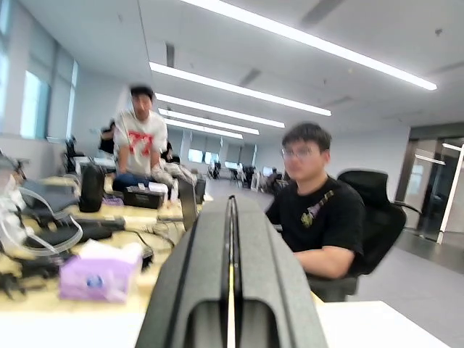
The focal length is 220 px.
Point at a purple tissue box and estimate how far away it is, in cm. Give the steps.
Pixel: (94, 279)
Edge pixels: (97, 300), (100, 259)
Apparent size = √((100 - 97)² + (300 - 259)²) = 41 px
Actual size ≈ 7.4 cm
Distance from the camera = focal length × actual size / apparent size = 220 × 7.4 / 41 = 39.7 cm
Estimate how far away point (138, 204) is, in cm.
115.7
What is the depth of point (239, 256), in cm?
6.4
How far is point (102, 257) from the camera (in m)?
0.433
